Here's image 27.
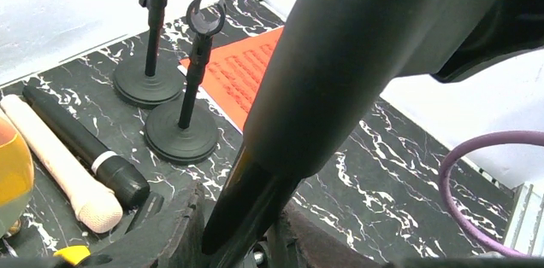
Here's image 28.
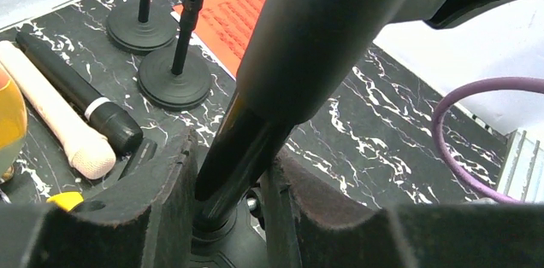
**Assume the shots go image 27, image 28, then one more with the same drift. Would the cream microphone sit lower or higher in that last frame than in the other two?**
higher

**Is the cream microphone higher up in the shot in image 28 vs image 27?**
yes

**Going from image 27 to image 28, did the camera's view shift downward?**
yes

